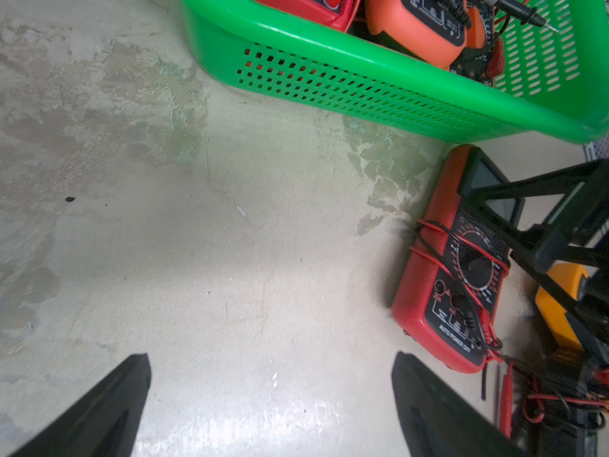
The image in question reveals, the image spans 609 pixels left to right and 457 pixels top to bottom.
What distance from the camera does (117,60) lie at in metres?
0.160

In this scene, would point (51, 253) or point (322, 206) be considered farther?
point (322, 206)

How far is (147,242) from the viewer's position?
157mm

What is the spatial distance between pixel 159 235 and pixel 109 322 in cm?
5.7

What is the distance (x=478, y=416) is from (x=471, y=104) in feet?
0.514

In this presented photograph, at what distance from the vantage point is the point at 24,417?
121mm

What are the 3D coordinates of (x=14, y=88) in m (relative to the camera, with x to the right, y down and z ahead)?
(-0.177, -0.080, 0.132)

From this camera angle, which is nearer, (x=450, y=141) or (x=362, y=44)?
(x=362, y=44)

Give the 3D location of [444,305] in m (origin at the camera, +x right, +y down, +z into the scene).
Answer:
(0.109, 0.057, 0.220)

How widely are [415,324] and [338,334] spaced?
0.193 feet

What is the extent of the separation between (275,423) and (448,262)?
179 millimetres

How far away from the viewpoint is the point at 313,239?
0.212 meters

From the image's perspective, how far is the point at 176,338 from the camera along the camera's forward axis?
0.159 m

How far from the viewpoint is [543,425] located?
273 mm

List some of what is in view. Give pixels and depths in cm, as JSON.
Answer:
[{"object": "bare table", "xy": [117, 237], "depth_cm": 14.9}, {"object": "leads", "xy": [448, 268], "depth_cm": 22.4}]

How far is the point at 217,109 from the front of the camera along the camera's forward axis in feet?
0.616

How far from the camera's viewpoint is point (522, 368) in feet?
0.996
